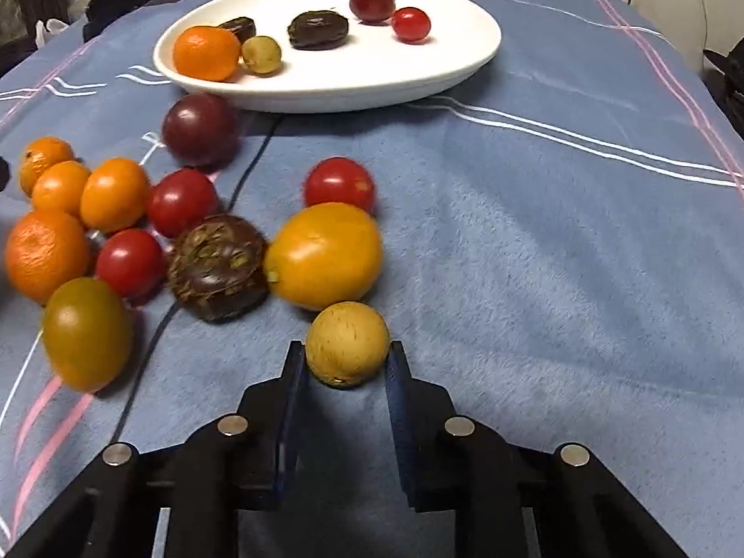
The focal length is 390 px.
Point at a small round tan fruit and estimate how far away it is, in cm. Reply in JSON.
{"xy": [346, 343], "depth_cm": 10.6}
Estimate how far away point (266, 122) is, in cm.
21.0
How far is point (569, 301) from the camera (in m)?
0.14
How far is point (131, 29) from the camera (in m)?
0.35
